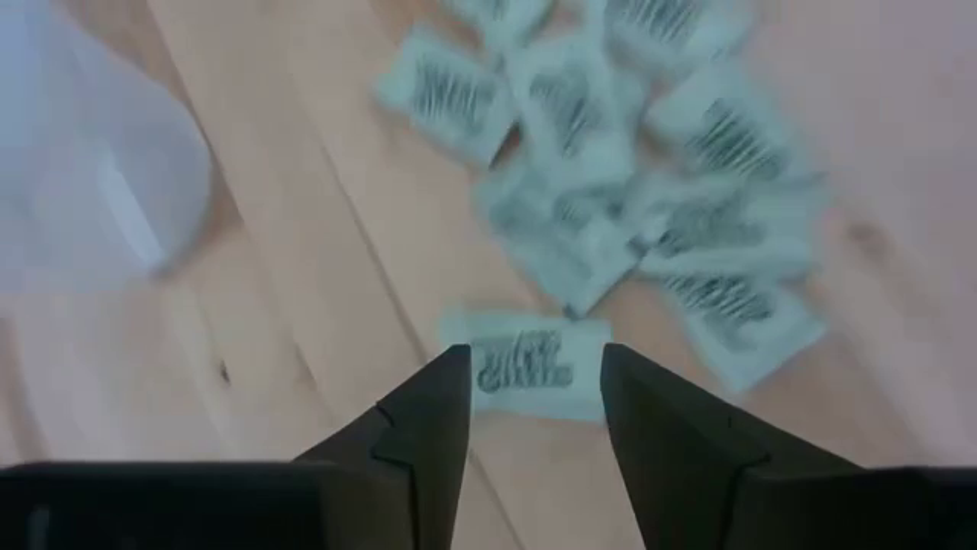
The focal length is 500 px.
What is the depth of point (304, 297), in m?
0.19
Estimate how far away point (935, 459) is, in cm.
14.5
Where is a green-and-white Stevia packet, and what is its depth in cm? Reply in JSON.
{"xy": [751, 323], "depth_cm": 15.9}
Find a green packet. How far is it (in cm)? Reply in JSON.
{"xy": [438, 89], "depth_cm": 19.0}
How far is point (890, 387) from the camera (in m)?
0.15
